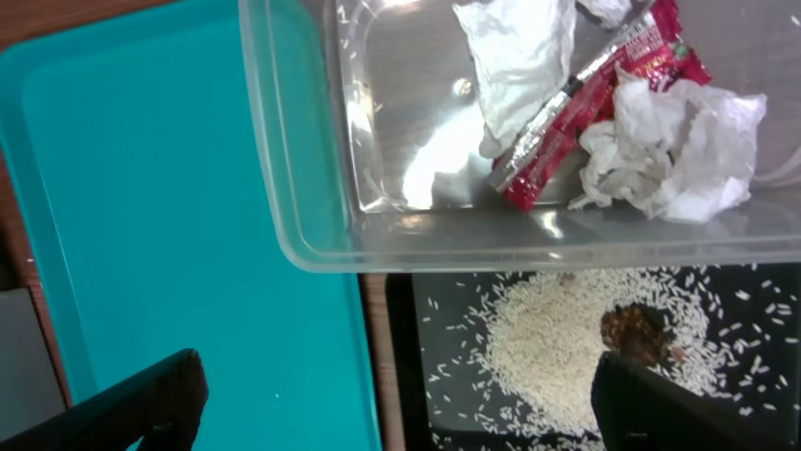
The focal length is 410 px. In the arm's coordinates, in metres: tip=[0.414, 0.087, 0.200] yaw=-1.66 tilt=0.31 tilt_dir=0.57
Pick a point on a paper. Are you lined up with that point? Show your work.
Paper: pixel (671, 163)
Where the gripper would land: (440, 255)
Error right in the picture ≈ 0.108 m
Error up in the picture ≈ 0.045 m
Picture right, in the arm's axes = (cos(yaw), sin(yaw)) = (cos(-1.66), sin(-1.66)) = (-0.089, -0.996)
Picture up, in the arm's axes = (-sin(yaw), cos(yaw)) = (0.996, -0.089)
Move = error right * picture right + error up * picture up = 0.108 * (-0.089, -0.996) + 0.045 * (0.996, -0.089) = (0.035, -0.112) m
New position = tip + move = (0.414, 0.087) + (0.035, -0.112) = (0.449, -0.025) m
Length of the move = sqrt(0.035^2 + (-0.112)^2) = 0.117 m
Lined up (within 0.02 m)? 0.117 >= 0.02, so no
